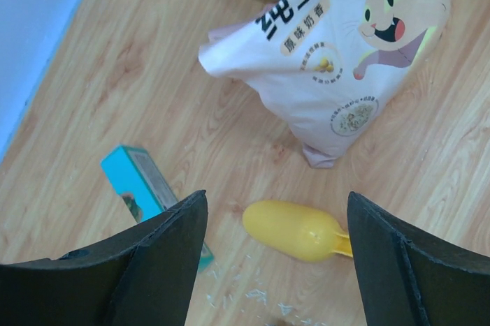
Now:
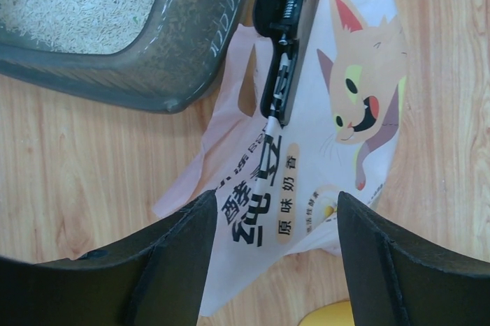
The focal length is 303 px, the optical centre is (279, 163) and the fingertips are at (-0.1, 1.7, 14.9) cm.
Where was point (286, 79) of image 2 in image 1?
out of view
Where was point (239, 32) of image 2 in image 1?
out of view
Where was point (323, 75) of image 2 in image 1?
out of view
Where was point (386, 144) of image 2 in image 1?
[393, 68]
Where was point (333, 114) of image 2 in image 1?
[365, 4]
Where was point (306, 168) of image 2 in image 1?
[326, 23]
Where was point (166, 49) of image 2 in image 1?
out of view
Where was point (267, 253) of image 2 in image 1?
[268, 49]
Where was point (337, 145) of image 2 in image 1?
[357, 33]
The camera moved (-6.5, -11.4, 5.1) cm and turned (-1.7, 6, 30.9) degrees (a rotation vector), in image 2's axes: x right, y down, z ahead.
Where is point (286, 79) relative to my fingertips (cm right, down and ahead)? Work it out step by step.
Same point in image 1: out of view, so can't triangulate
Depth ≈ 14.5 cm
Right of the camera = (x − centre x) × depth ÷ focal length = (286 − 279) × 14.5 ÷ 303 = 0.3 cm
Down from the camera = (y − centre y) × depth ÷ focal length = (79 − 163) × 14.5 ÷ 303 = -4.0 cm
From the fingertips = (right, down, depth) − fingertips = (0.3, -4.0, 14.5) − (-0.1, 1.7, 14.9) = (0.4, -5.7, -0.4) cm
Between the fingers? no
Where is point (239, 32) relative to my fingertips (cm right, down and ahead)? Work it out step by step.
Same point in image 1: out of view, so can't triangulate
Depth ≈ 24.7 cm
Right of the camera = (x − centre x) × depth ÷ focal length = (239 − 279) × 24.7 ÷ 303 = -3.3 cm
Down from the camera = (y − centre y) × depth ÷ focal length = (32 − 163) × 24.7 ÷ 303 = -10.7 cm
From the fingertips = (right, down, depth) − fingertips = (-3.3, -10.7, 24.7) − (-0.1, 1.7, 14.9) = (-3.2, -12.4, 9.8) cm
Between the fingers? no
